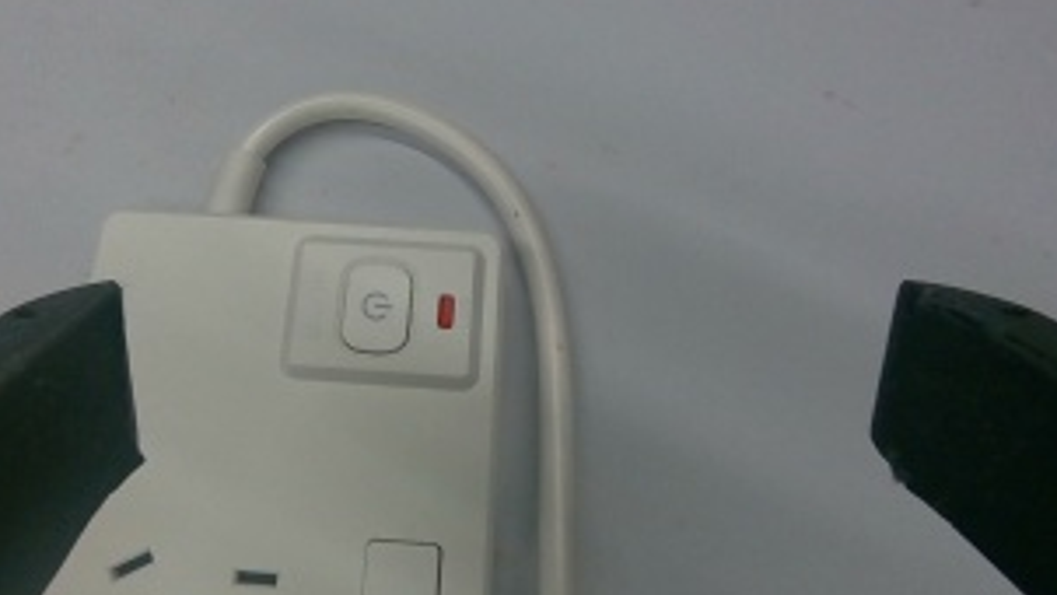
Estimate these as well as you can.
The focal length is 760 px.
Width-wise, the power button near 376,281 comes in at 1.3 cm.
